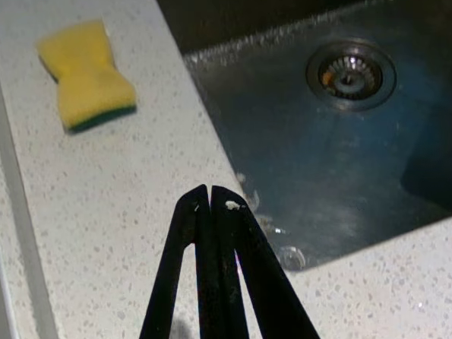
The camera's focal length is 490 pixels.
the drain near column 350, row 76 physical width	10.8 centimeters.
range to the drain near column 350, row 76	61.0 centimeters.
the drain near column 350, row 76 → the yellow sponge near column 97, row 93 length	37.1 centimeters.
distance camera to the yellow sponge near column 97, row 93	38.0 centimeters.
